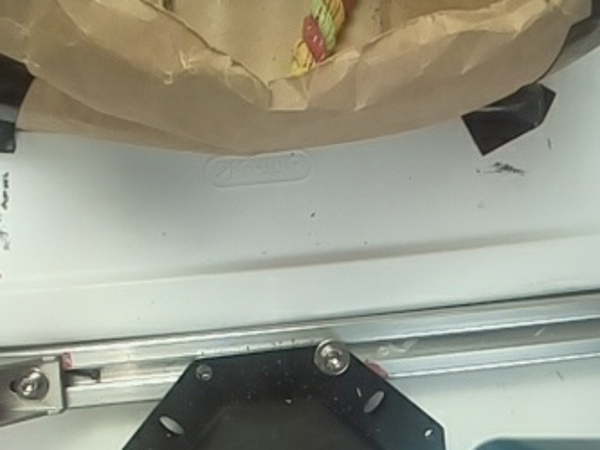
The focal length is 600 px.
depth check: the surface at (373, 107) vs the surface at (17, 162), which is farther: The surface at (17, 162).
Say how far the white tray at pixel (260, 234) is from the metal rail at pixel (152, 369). 88 millimetres.
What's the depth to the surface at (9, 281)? 287 millimetres.
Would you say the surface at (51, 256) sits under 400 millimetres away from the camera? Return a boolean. True
